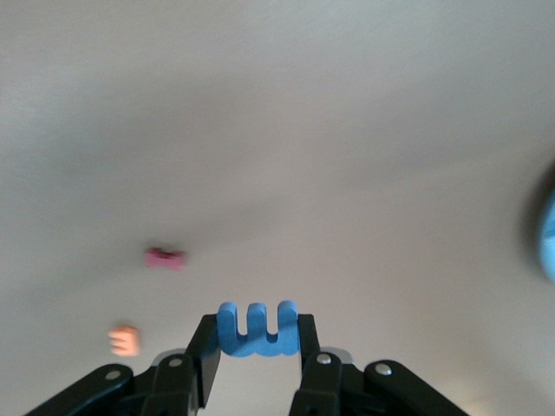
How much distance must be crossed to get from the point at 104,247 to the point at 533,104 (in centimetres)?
40.7

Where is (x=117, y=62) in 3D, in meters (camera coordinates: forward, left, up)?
(0.247, 0.120, 0.109)

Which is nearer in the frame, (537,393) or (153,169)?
(153,169)

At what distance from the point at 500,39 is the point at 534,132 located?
94mm

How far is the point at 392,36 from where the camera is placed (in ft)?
0.851

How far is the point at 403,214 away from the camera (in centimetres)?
32.6

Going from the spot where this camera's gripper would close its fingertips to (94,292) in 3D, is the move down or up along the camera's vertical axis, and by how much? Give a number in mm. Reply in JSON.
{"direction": "down", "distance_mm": 22}

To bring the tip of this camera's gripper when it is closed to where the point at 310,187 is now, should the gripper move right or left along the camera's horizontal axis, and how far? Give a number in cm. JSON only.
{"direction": "right", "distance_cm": 3.9}

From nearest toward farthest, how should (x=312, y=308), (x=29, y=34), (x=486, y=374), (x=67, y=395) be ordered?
(x=67, y=395) → (x=29, y=34) → (x=312, y=308) → (x=486, y=374)

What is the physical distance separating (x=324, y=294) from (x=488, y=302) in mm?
197

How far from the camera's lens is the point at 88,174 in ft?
0.915

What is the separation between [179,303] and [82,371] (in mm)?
146

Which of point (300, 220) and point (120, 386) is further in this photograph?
point (300, 220)

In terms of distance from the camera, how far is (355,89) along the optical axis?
27.3 centimetres

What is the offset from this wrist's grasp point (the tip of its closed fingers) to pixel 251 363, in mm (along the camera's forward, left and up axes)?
(225, 22, -120)

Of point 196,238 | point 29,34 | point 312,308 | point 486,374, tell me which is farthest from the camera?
point 486,374

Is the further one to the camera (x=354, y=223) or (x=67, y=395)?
(x=354, y=223)

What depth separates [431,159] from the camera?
0.305 m

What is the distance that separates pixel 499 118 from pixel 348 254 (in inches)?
7.25

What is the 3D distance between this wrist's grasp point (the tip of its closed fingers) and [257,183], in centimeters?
15.8

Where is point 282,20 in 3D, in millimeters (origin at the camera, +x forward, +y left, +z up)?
(247, -2, 140)

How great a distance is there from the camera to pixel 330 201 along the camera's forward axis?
312mm

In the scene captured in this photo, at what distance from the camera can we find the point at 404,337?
0.397 metres

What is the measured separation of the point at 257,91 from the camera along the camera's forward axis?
0.266m

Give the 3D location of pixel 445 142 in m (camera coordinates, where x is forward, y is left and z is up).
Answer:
(0.300, -0.149, 0.060)

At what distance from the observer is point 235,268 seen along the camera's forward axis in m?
0.332

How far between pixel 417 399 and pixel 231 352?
0.265 ft
